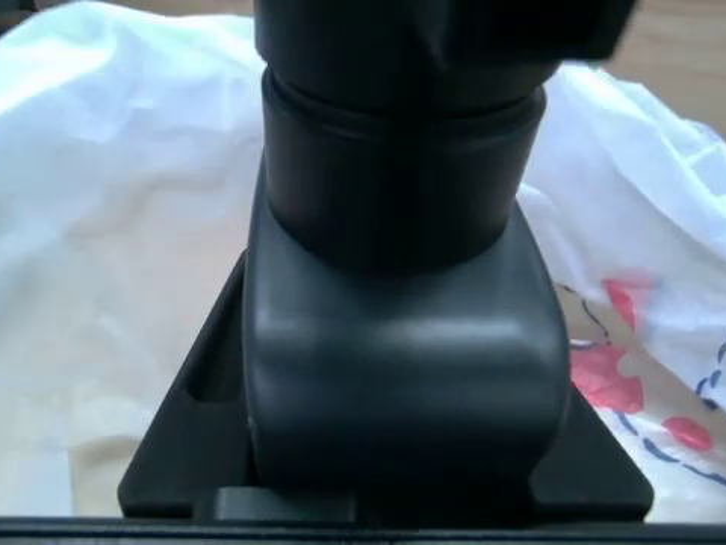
### Pixel 309,246 is it farther from camera than pixel 679,218? Write 1 for yes and 0 for no.
0

### Pixel 413,400 is it farther from camera than pixel 592,356? Write 1 for yes and 0 for no.
0

### Pixel 716,168 is it farther from camera than pixel 133,109? Write 1 for yes and 0 for no.
1

### Tell me the distance from the viewpoint to pixel 713,252.
approx. 18.0 centimetres

